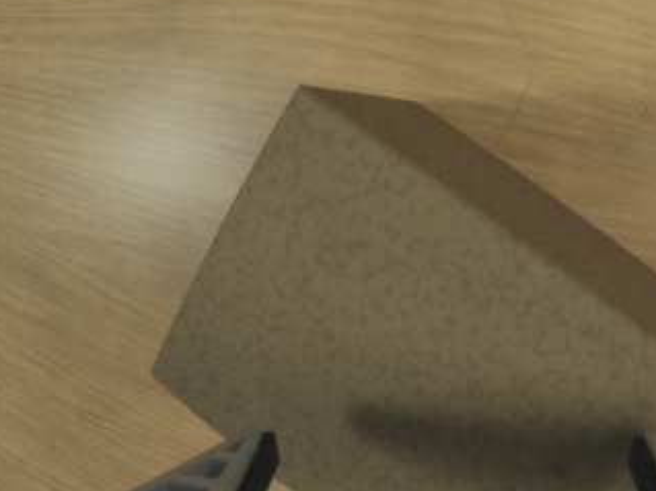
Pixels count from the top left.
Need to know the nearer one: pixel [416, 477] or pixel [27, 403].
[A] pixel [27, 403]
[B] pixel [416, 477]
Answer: [B] pixel [416, 477]
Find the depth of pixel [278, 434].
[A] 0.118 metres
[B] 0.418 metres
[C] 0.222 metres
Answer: [A] 0.118 metres
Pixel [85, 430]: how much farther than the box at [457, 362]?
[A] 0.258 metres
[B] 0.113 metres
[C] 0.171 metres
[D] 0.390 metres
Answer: [C] 0.171 metres
